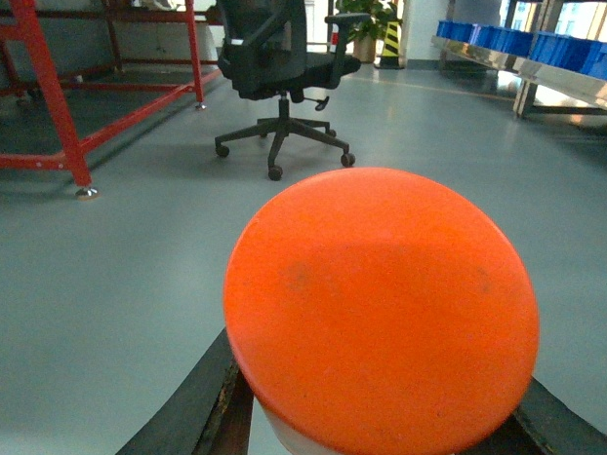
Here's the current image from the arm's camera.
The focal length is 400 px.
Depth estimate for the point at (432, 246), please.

approx. 6.3 centimetres

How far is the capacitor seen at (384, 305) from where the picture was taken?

approx. 6.1 centimetres

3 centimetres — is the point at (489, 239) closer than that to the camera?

no

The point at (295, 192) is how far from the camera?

approx. 6.9 centimetres

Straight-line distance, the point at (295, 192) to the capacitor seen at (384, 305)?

approx. 2.4 centimetres

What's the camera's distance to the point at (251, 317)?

approx. 6.3 centimetres

